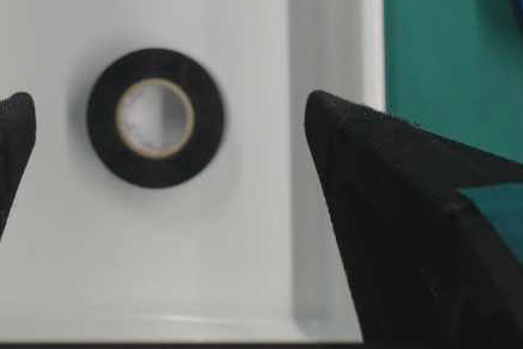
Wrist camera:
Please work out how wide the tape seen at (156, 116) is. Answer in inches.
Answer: That'd be about 2.6 inches.
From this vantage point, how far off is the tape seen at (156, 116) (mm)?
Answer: I'd estimate 375 millimetres.
